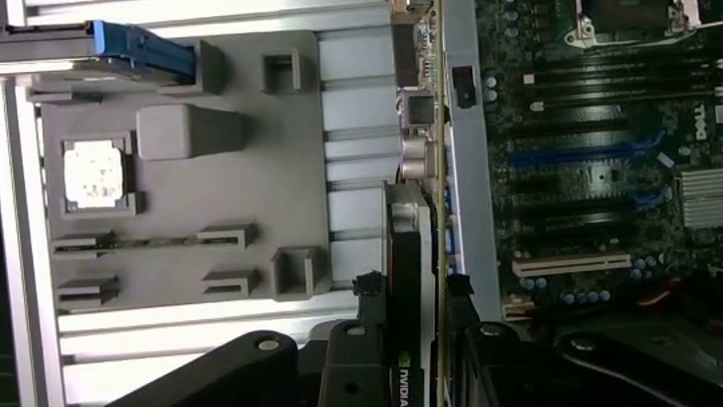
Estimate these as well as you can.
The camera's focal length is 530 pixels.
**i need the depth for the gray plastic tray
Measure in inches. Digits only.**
16.4

